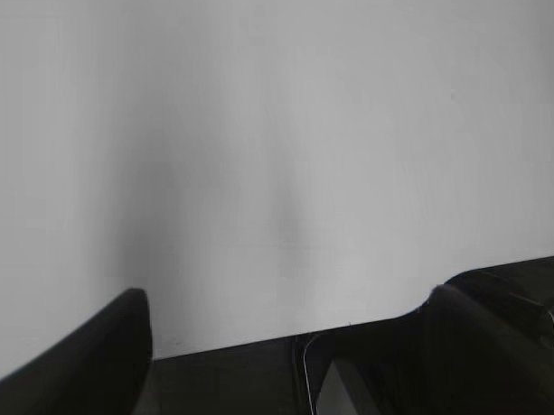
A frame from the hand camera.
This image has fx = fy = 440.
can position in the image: not in the image
